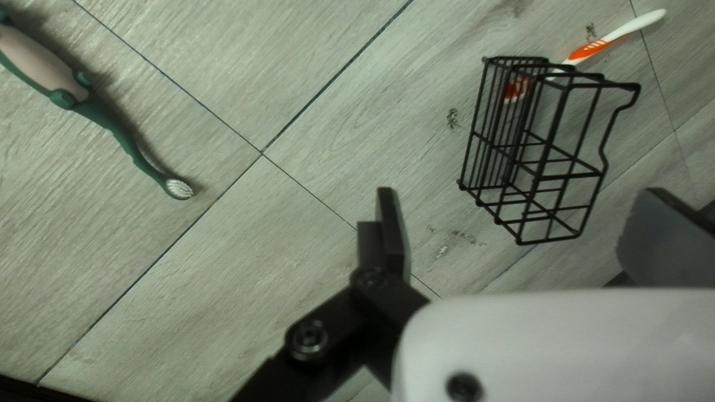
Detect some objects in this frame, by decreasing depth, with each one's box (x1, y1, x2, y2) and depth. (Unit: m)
- black wire basket: [458, 57, 640, 245]; 0.397 m
- orange and white toothbrush: [504, 9, 666, 103]; 0.344 m
- green toothbrush: [0, 6, 194, 200]; 0.232 m

